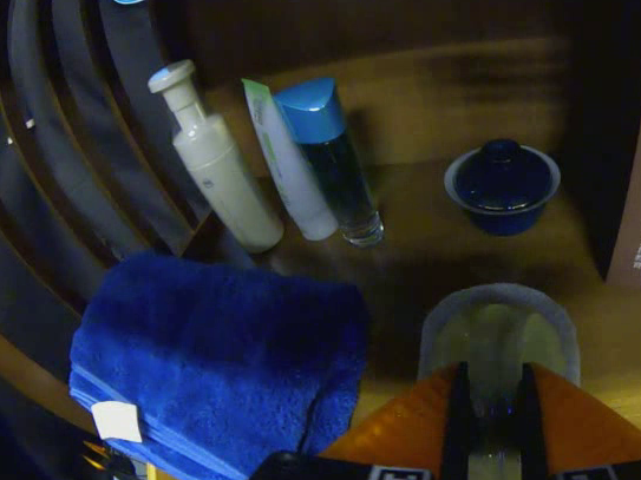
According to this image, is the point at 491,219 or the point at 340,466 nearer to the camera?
the point at 340,466

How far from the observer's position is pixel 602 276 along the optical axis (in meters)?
0.185

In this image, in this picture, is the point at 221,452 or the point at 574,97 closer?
the point at 221,452

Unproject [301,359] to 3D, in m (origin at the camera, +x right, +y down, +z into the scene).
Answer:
(-0.013, 0.063, 0.177)

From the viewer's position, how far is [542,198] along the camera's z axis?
194 millimetres

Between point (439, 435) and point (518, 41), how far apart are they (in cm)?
28.0

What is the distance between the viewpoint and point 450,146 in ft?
1.027

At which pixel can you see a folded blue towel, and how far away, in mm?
[217, 360], 186 mm

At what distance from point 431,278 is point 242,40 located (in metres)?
0.283

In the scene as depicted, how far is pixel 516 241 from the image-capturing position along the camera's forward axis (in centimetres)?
23.2

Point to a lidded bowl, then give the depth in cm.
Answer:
(502,185), 20.8 cm

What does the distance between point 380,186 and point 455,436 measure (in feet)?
0.896

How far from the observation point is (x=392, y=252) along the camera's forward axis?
0.271 metres

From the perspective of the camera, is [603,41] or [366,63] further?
[366,63]

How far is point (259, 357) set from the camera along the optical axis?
0.587 feet

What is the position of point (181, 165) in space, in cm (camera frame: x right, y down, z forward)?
(-13.9, -7.3, 34.7)

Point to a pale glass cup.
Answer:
[498,330]

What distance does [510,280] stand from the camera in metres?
0.214

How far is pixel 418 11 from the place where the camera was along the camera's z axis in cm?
23.1

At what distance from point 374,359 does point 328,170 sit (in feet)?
0.435
